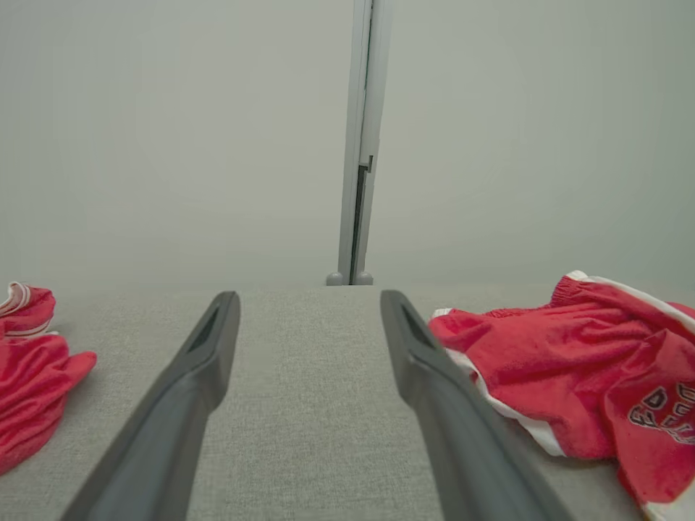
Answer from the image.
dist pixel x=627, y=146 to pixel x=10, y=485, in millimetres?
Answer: 1107 millimetres
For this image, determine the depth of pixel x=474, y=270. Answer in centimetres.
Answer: 89.5 centimetres
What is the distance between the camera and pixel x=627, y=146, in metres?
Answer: 0.821 metres
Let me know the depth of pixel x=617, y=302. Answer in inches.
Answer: 11.3 inches
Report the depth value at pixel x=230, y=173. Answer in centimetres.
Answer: 69.8 centimetres
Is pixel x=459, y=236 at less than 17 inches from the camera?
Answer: no
